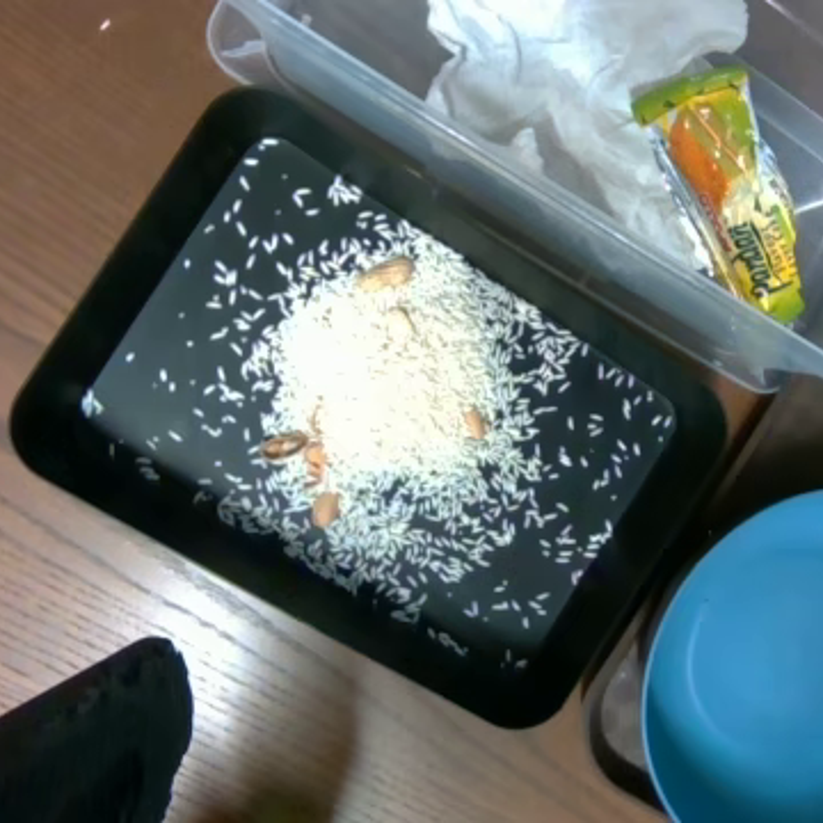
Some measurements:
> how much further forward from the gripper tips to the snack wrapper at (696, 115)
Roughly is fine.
28 cm
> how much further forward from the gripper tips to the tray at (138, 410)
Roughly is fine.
23 cm
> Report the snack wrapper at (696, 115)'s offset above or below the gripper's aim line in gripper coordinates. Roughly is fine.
5 cm up
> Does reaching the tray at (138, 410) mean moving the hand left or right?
left
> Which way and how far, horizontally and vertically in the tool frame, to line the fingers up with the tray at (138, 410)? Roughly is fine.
18 cm left / 8 cm down
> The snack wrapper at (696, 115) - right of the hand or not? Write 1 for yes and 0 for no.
1
